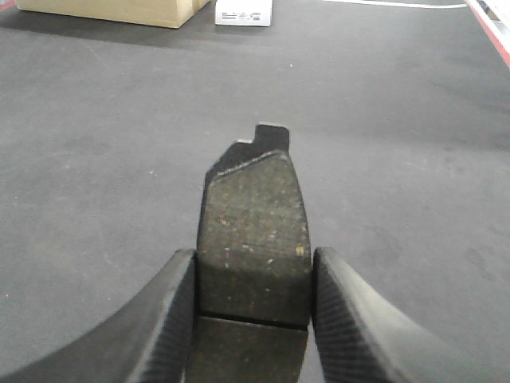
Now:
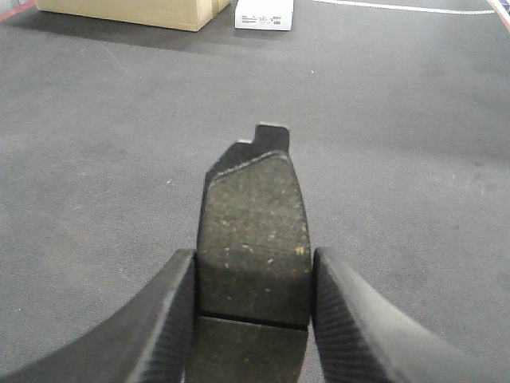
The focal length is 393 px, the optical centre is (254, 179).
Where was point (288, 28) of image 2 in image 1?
[268, 24]
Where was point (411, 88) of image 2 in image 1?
[386, 79]
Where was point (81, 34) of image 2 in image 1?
[62, 32]
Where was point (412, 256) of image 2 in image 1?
[385, 235]
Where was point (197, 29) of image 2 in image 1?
[178, 26]
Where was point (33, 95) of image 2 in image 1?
[14, 92]
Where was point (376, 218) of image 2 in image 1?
[351, 201]
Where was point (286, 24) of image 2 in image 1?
[265, 20]
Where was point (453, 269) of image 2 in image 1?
[423, 246]
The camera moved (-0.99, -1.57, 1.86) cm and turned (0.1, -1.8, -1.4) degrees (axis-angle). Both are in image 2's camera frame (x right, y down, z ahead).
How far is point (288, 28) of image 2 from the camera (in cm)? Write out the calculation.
Match in image 1: (268, 24)
Lens distortion: small
Without the rotation = (268, 24) rotated by (-0.1, 1.8, 1.4) degrees = (284, 25)
Shift in x = 284 − 288 = -4 px, too small to triangulate
Depth by eye ≈ 96.7 cm
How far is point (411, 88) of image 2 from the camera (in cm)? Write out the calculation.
Match in image 1: (386, 79)
Lens distortion: small
Without the rotation = (386, 79) rotated by (-0.1, 1.8, 1.4) degrees = (402, 82)
Shift in x = 402 − 411 = -9 px, too small to triangulate
Depth by eye ≈ 76.4 cm
